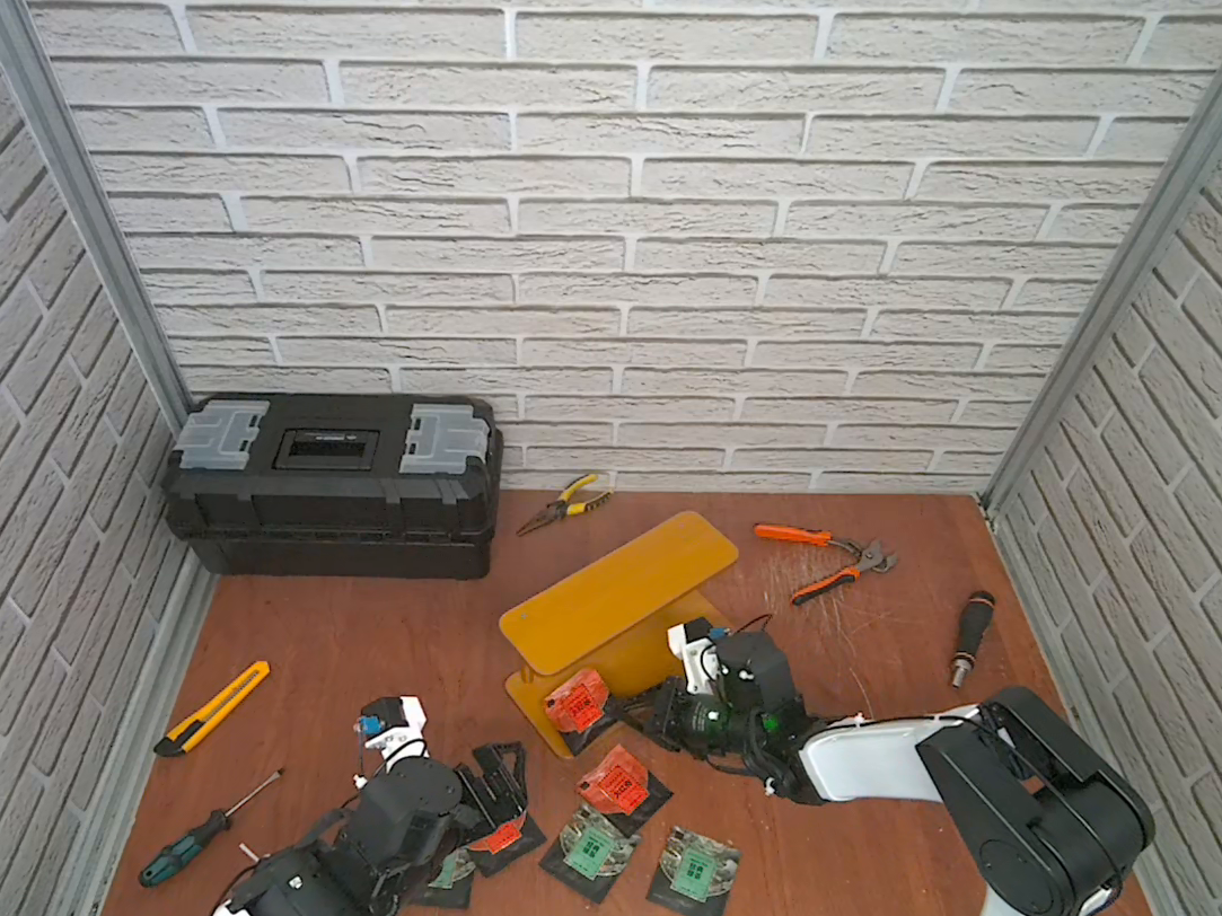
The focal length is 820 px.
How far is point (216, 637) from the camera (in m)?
1.07
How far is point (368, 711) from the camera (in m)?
0.72
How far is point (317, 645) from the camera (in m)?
1.06
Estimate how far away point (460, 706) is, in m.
1.01
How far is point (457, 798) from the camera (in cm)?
60.3
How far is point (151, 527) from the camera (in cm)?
108.8
